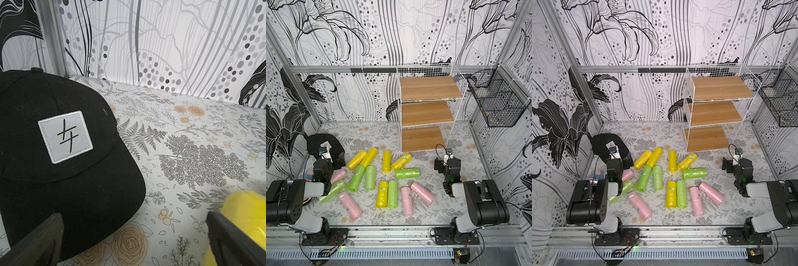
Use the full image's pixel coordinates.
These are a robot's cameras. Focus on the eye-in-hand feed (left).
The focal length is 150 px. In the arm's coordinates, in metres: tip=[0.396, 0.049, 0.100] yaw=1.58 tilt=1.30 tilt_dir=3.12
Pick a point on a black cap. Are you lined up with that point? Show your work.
Black cap: at (47, 129)
Spot straight below the gripper: (122, 254)
Offset right in the picture ≈ -0.096 m
Offset up in the picture ≈ 0.092 m
Picture right, in the arm's axes = (cos(yaw), sin(yaw)) = (cos(1.58), sin(1.58)) = (-0.009, 1.000)
Picture up, in the arm's axes = (-sin(yaw), cos(yaw)) = (-1.000, -0.009)
Move = offset right * picture right + offset up * picture up = -0.096 * (-0.009, 1.000) + 0.092 * (-1.000, -0.009) = (-0.091, -0.097) m
Target = tip + move = (0.396, 0.049) + (-0.091, -0.097) = (0.305, -0.048) m
Distance to move = sqrt((-0.091)^2 + (-0.097)^2) = 0.133 m
Lined up (within 0.02 m)? 0.133 >= 0.02, so no
